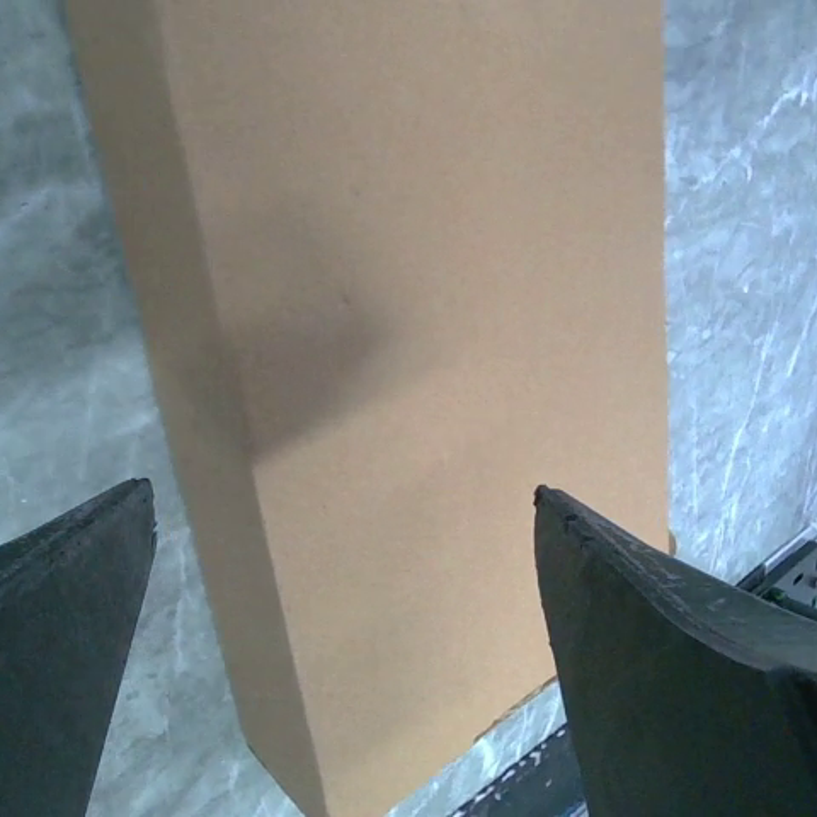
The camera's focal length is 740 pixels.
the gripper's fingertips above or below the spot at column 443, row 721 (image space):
above
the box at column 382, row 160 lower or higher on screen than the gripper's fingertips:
higher
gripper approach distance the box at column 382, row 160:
8.7 centimeters
